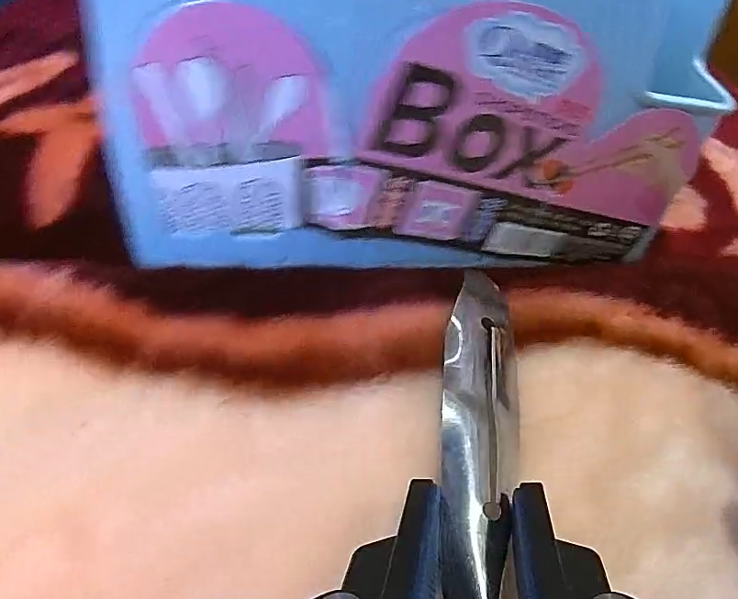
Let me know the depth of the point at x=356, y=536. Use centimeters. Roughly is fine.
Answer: 12 cm
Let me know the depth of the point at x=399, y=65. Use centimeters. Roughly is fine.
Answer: 13 cm
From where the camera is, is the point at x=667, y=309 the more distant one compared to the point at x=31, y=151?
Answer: no
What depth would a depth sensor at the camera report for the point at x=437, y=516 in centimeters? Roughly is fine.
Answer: 11 cm
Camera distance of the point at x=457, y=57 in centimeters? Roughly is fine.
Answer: 13 cm
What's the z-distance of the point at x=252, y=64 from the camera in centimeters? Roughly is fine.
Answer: 12 cm
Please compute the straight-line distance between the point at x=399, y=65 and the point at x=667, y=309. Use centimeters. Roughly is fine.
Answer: 12 cm
